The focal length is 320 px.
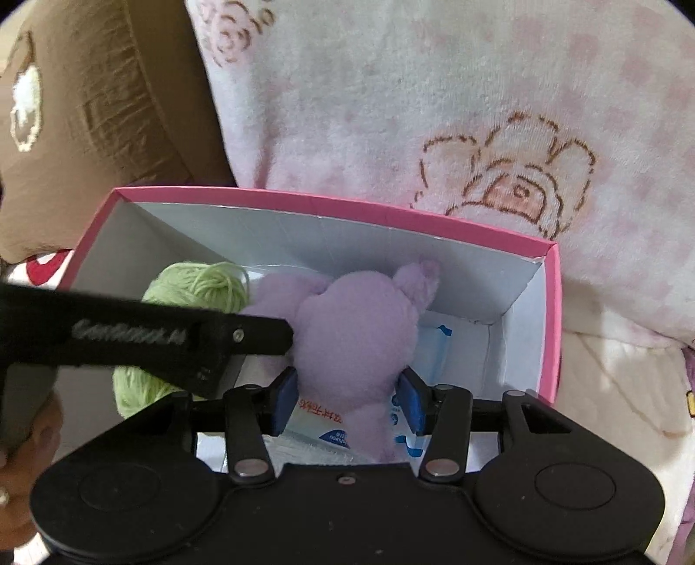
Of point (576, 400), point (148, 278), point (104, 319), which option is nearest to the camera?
point (104, 319)

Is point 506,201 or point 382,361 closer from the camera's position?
point 382,361

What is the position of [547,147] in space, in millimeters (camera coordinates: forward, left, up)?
(117, -94, 72)

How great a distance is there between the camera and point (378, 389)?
0.12 m

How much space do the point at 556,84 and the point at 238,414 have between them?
0.17 m

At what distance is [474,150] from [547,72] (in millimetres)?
55

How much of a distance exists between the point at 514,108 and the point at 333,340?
0.421 feet

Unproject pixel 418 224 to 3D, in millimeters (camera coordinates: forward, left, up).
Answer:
(135, -31, 33)

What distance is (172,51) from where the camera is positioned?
0.468 feet

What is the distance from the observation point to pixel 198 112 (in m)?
0.19

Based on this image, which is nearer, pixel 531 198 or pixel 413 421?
pixel 413 421

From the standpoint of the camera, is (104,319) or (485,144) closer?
(104,319)

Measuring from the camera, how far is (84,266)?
17.6 cm

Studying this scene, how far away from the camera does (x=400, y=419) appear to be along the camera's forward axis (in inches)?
6.92

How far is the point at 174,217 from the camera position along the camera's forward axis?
198 mm

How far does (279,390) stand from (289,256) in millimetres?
119

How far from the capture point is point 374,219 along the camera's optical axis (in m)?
0.14

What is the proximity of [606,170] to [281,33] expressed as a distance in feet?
0.54

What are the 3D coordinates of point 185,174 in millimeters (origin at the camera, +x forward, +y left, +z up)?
(209, 120, 95)

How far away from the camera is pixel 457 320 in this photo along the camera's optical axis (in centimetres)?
21.0

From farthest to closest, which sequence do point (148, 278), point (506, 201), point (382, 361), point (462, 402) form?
point (148, 278) > point (506, 201) > point (382, 361) > point (462, 402)

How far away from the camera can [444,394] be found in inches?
3.75

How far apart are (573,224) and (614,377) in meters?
0.13
